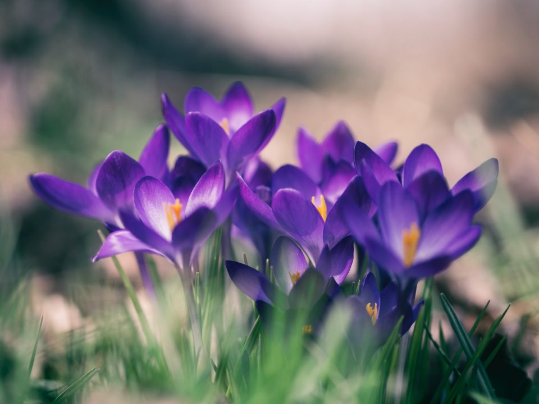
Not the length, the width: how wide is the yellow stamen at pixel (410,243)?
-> 0.004 metres
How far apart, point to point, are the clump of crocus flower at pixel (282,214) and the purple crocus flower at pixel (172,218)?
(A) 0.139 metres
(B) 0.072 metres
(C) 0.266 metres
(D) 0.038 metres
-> (D)
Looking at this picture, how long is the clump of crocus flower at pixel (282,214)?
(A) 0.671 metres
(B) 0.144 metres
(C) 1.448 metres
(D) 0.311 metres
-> (B)
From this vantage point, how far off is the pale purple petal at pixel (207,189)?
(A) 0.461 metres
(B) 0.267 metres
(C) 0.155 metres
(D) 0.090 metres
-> (B)
